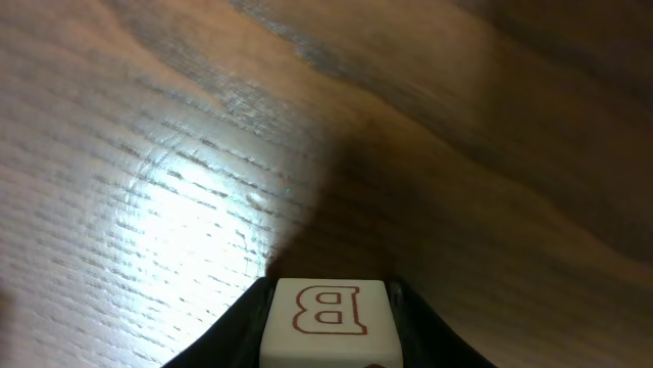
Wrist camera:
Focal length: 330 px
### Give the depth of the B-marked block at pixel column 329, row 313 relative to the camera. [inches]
3.1 inches

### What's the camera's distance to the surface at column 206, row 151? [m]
0.087 metres

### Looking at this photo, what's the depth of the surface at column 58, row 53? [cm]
8.1 centimetres

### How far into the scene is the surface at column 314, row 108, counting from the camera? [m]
0.084 metres

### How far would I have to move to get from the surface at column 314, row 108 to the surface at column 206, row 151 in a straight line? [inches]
1.2 inches

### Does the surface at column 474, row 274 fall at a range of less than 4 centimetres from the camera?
no

